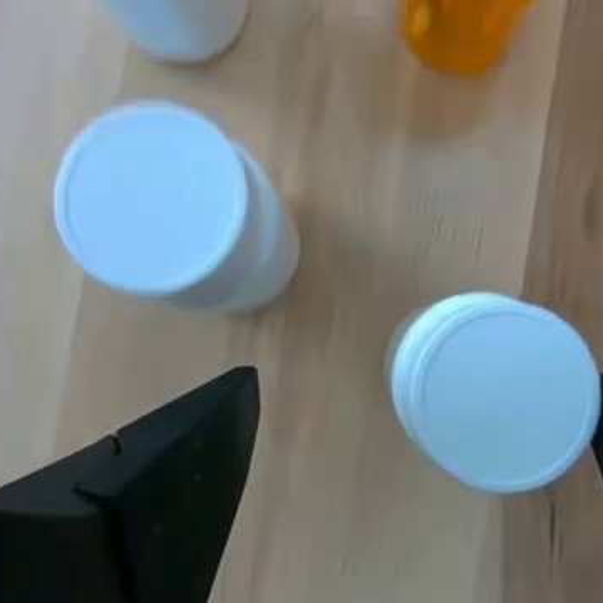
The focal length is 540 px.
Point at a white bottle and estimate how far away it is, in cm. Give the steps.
Position in the image: (183, 30)
Opposite edges: (126, 30), (238, 30)
Apparent size = 238 - 126 = 112 px
Real size ~ 3.2 cm
Depth = focal length * real size / apparent size = 540 * 3.2 / 112 = 15.4 cm
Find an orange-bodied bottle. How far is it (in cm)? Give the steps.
Position in the image: (458, 32)
Opposite edges: (404, 37), (513, 37)
Apparent size = 513 - 404 = 109 px
Real size ~ 3.3 cm
Depth = focal length * real size / apparent size = 540 * 3.3 / 109 = 16.3 cm
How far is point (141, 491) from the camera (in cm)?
6.4
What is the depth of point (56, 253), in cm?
16.5
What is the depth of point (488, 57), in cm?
16.7
